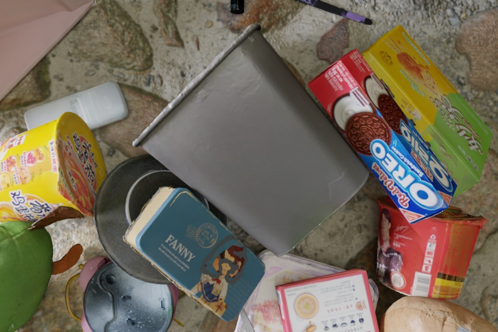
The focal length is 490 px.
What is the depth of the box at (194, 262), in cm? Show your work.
Edge pixels: (144, 205), (248, 298)
True size ≈ 16.5 cm
Size in the image = √((248 - 144)² + (298 - 205)²) = 140 px
Distance from the camera = focal length × true size / size in the image = 490 × 16.5 / 140 = 57.8 cm
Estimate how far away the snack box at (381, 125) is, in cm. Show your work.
Edge pixels: (330, 65), (439, 213)
True size ≈ 21.3 cm
Size in the image = √((439 - 330)² + (213 - 65)²) = 184 px
Distance from the camera = focal length × true size / size in the image = 490 × 21.3 / 184 = 56.7 cm
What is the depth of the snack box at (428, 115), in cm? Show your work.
Edge pixels: (384, 33), (479, 180)
True size ≈ 23.3 cm
Size in the image = √((479 - 384)² + (180 - 33)²) = 175 px
Distance from the camera = focal length × true size / size in the image = 490 × 23.3 / 175 = 65.2 cm
